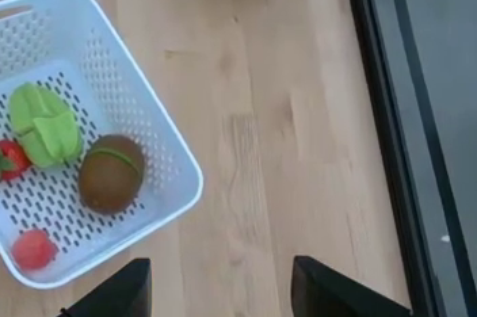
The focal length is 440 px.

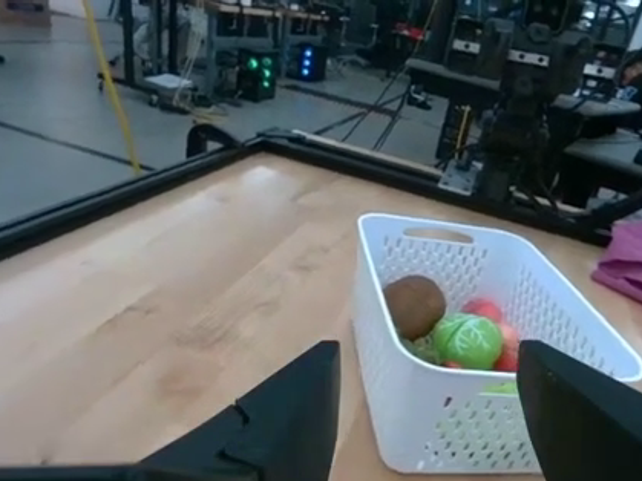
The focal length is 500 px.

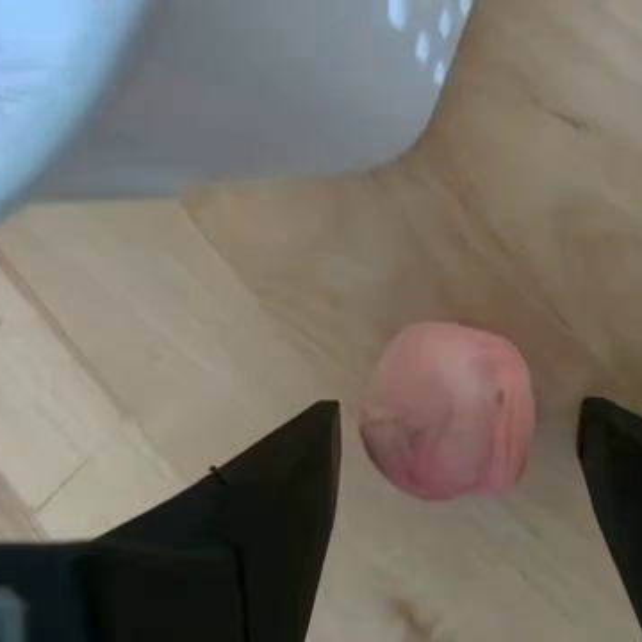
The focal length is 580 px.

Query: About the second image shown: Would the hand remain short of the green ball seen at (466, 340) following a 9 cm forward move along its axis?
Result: Yes
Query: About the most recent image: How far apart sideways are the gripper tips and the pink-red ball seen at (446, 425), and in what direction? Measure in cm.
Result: Left: 0.3 cm
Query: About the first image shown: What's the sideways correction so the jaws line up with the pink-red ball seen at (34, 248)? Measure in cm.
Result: Left: 11.8 cm
